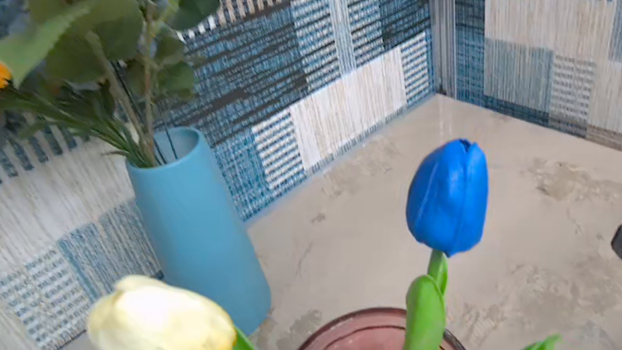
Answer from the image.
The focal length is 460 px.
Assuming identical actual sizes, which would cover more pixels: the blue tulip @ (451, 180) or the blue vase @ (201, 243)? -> the blue tulip
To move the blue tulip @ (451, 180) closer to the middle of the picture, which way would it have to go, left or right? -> left
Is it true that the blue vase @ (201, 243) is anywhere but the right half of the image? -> yes
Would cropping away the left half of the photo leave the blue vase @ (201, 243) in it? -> no
